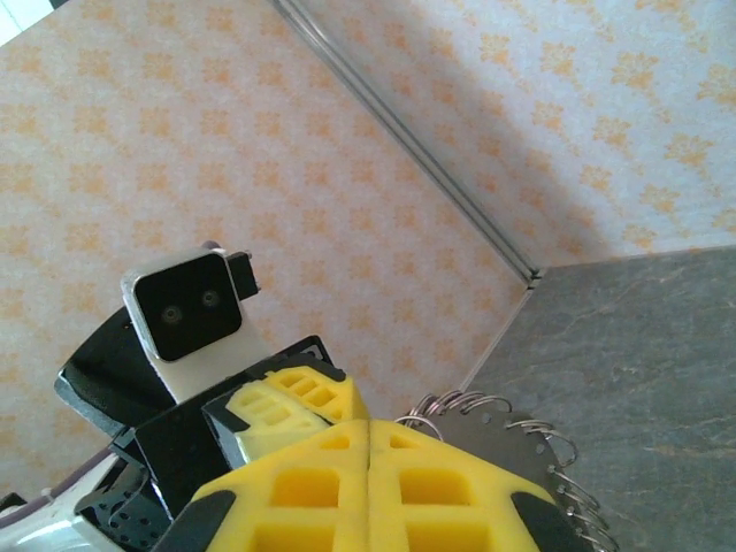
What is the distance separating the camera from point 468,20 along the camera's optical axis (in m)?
0.62

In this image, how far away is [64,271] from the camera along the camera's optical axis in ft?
2.27

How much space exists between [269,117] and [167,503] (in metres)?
0.75

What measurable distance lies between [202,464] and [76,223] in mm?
660

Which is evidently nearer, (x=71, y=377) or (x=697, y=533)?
(x=71, y=377)

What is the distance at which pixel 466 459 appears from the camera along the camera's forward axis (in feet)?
0.24

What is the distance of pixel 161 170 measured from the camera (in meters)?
0.75

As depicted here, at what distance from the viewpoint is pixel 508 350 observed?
81.6 cm

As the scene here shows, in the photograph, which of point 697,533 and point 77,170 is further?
point 77,170

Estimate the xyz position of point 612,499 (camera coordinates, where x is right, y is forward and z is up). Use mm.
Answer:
(258, 479, -245)

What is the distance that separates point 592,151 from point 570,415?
37.9cm

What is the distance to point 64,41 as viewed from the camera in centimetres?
70.7

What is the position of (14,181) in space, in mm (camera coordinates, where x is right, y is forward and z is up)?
(-543, 674, 138)

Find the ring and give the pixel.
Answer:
(520,446)

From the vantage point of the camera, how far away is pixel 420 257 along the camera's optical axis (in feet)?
3.00

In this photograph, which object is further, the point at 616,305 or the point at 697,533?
the point at 616,305

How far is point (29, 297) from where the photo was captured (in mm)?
673

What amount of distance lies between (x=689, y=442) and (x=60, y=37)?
1020mm
